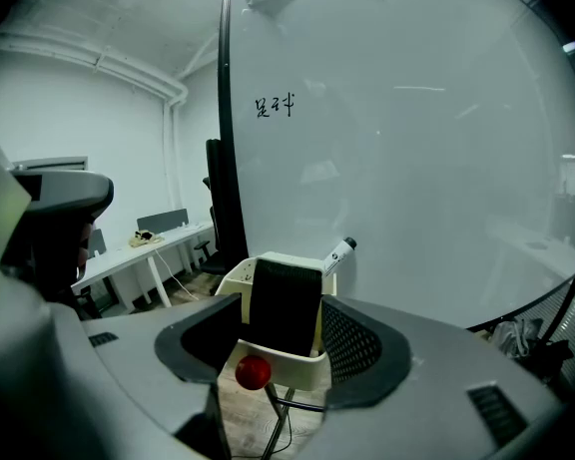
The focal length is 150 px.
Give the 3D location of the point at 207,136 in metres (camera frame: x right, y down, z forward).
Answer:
(-1.178, -1.396, 1.833)

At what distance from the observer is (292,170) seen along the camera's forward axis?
15.9 cm

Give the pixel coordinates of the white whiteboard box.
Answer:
(277, 364)

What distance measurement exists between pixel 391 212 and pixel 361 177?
49 mm

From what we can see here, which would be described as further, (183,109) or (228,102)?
(183,109)

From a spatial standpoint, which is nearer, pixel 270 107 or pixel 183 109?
pixel 270 107

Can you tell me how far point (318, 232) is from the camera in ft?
0.558

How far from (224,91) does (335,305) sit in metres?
0.263

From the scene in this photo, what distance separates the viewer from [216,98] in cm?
166.0

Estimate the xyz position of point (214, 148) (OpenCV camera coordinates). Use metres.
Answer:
(-0.094, -0.106, 0.167)

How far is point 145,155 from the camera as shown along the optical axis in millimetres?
1444

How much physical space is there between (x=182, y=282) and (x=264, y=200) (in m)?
2.567

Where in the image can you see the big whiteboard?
(407,122)

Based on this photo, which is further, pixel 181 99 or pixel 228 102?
pixel 181 99

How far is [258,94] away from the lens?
0.462ft

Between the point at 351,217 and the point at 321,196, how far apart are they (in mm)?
39

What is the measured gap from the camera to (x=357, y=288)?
17.5 centimetres

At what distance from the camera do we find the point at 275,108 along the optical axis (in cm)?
14.2

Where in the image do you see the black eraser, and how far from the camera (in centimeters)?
[285, 297], 8.6 centimeters

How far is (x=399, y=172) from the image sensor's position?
5.11 inches
